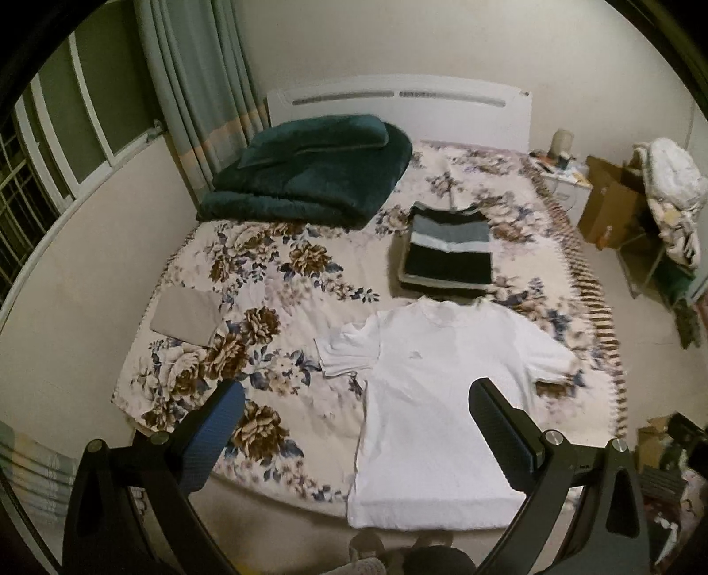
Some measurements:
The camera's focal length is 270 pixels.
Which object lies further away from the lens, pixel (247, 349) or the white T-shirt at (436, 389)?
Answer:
Of the two, pixel (247, 349) and the white T-shirt at (436, 389), the farther is pixel (247, 349).
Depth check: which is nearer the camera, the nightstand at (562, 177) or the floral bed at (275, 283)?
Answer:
When the nightstand at (562, 177) and the floral bed at (275, 283) are compared by distance to the camera, the closer is the floral bed.
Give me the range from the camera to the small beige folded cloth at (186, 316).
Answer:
The small beige folded cloth at (186, 316) appears at a camera distance of 78.8 cm.
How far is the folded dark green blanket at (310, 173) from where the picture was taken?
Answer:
The estimated depth of the folded dark green blanket at (310, 173) from the camera is 94.7 cm.
